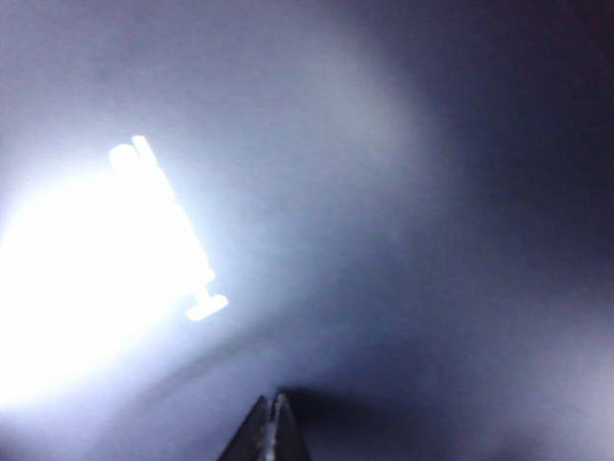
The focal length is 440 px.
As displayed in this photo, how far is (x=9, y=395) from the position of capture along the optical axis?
0.384 feet

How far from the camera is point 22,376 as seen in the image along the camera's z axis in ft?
0.382

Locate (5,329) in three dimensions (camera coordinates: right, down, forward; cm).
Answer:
(-7.8, 2.6, 11.6)

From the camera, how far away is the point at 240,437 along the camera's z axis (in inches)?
3.23

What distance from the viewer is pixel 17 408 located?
0.117 meters

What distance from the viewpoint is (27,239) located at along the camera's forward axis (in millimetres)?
114

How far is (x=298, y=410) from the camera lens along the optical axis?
11.0 cm

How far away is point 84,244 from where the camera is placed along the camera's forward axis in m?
0.111

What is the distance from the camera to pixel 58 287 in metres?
0.114

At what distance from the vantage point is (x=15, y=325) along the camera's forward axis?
116mm
